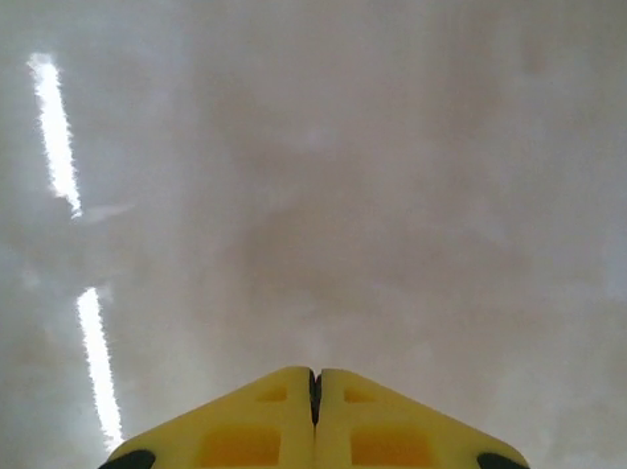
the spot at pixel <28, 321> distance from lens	107 mm
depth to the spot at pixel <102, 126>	97 mm
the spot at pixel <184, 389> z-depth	115 mm
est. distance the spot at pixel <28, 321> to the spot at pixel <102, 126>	44 mm
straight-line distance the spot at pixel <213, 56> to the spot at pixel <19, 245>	54 mm
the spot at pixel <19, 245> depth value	102 mm
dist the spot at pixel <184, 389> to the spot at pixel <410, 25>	89 mm
